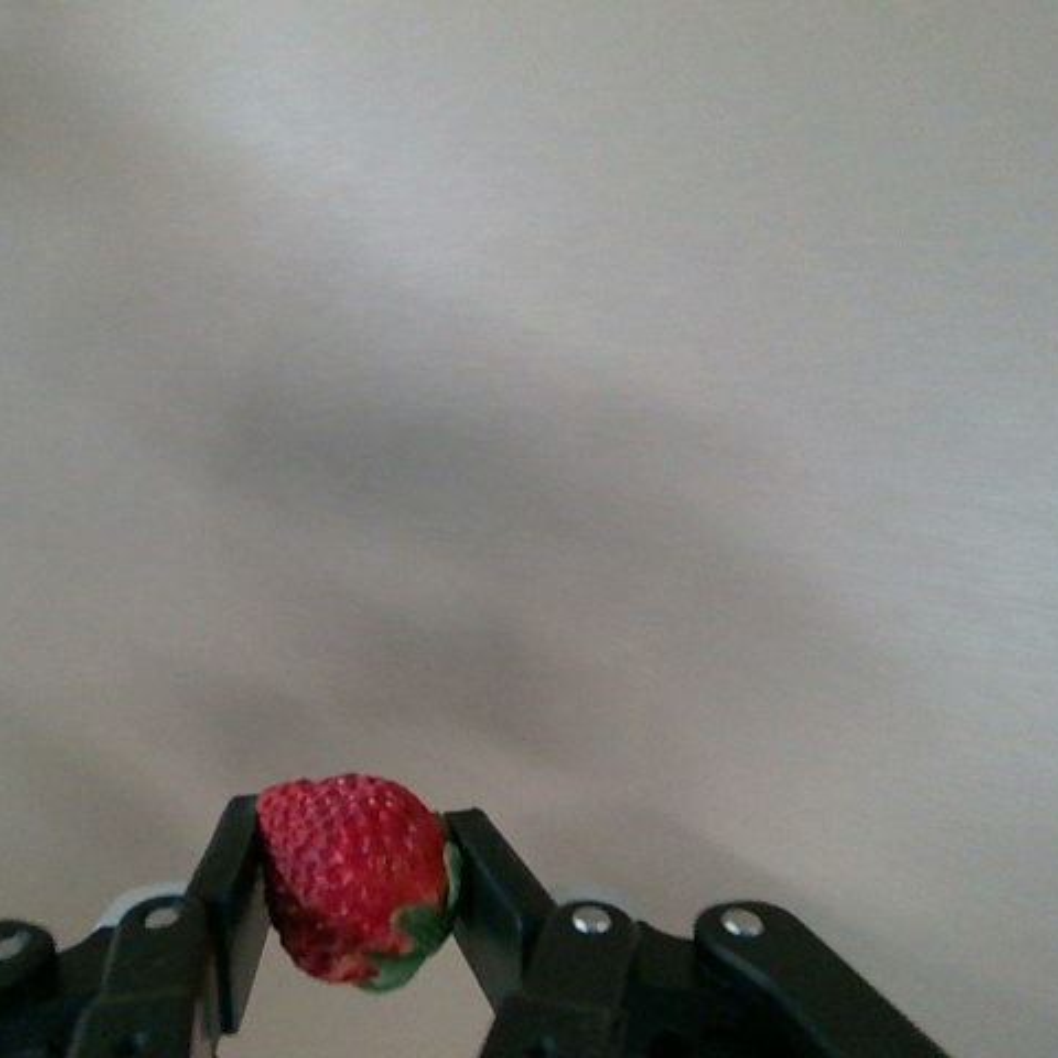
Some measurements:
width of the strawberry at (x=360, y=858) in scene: 31 millimeters
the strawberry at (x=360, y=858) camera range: 130 millimeters
